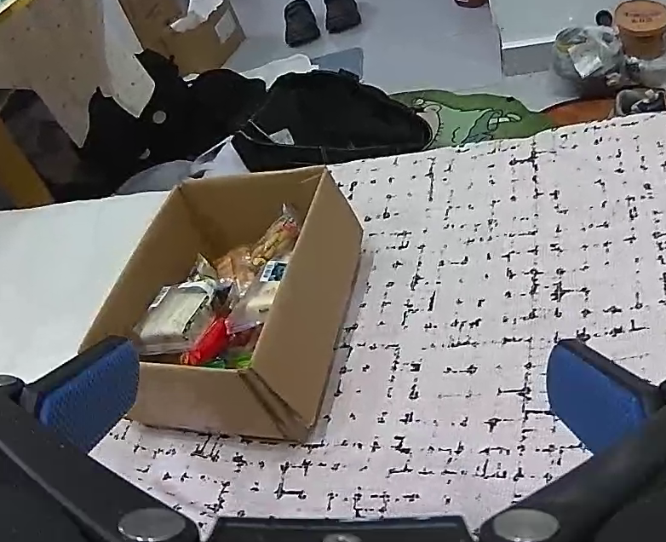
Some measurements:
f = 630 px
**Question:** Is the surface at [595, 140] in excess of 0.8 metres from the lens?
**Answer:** Nope

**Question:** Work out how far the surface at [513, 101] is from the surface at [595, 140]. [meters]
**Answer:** 0.93 metres

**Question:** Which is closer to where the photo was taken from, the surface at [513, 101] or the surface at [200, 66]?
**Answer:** The surface at [513, 101]

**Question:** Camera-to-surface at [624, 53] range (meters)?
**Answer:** 1.26 metres

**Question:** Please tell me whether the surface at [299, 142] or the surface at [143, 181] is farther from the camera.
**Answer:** The surface at [143, 181]

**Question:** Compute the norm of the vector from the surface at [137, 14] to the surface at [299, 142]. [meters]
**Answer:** 1.11 metres

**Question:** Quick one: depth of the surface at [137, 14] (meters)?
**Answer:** 1.94 metres

